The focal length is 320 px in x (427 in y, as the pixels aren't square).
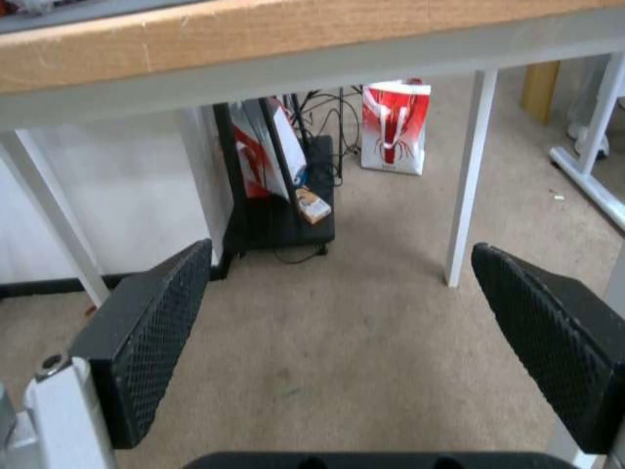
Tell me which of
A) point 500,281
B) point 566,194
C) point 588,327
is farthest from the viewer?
point 566,194

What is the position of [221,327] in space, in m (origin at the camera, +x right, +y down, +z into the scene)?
(-0.294, 0.212, 0.987)

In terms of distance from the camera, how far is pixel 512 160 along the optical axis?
1.446m

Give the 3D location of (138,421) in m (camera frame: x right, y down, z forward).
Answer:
(-0.041, 0.032, 0.072)

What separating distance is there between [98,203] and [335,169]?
0.955 m

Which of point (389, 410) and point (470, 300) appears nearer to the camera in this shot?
point (389, 410)

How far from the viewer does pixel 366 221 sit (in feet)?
4.127

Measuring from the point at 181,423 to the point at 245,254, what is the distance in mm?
512

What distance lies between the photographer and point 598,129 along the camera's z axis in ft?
3.803

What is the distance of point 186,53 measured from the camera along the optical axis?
17.1 centimetres

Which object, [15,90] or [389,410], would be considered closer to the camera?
[15,90]

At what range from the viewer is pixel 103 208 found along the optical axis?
1.000 m

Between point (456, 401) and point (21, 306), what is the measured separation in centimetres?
148.6

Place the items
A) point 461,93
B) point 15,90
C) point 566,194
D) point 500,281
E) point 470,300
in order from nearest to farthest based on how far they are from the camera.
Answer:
point 500,281, point 15,90, point 470,300, point 566,194, point 461,93

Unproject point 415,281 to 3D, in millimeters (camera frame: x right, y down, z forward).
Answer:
(331, 106, 1033)

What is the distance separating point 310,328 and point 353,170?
0.751 metres

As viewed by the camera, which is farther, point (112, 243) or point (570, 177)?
point (570, 177)

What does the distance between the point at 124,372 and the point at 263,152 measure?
3.427 feet

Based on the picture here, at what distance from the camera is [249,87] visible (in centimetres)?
19.9

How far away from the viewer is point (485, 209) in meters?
1.235

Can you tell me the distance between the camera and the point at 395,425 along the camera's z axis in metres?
0.746

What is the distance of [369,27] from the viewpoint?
0.160 m

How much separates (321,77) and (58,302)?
4.457 feet
